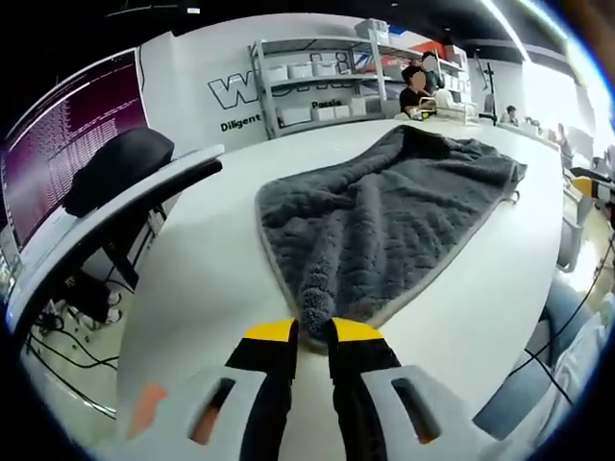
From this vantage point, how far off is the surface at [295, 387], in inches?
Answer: The camera is 3.8 in from the surface at [295, 387].
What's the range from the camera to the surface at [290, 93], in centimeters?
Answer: Somewhere near 234.2 cm.
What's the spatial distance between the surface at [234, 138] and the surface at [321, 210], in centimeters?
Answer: They're about 267.9 cm apart.
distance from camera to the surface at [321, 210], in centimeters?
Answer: Roughly 24.0 cm.
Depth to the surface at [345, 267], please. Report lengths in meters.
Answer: It's about 0.163 m away.
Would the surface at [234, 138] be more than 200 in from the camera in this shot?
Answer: No
